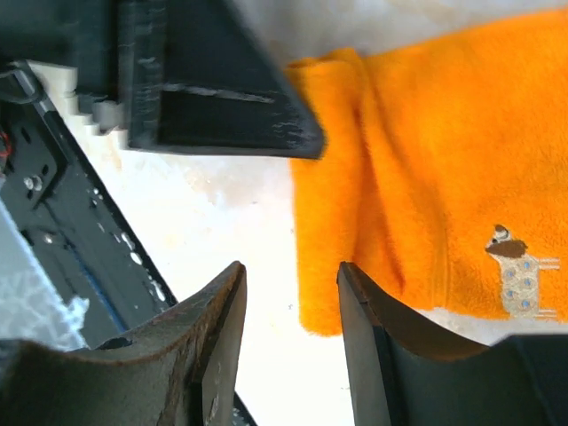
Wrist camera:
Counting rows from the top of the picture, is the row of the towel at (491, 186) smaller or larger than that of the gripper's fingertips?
smaller
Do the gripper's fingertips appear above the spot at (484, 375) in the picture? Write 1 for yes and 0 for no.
1
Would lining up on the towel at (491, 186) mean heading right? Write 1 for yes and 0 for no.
1
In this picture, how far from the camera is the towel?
~7 in
